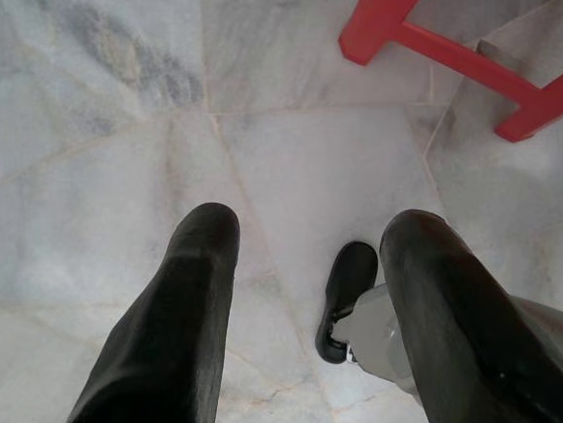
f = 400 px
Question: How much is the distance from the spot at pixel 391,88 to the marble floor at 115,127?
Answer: 18.1 inches.

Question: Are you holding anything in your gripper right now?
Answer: No, my gripper is open and there is nothing between its fingers.

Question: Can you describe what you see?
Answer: I'm looking down past two black gripper fingers at a pale grey, marble-like floor, with part of a red frame with legs at the upper right and a black shoe-like object next to something grey at the lower right.

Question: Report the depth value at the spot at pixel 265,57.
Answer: 25.4 inches.

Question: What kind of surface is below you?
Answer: A pale grey marble-like floor

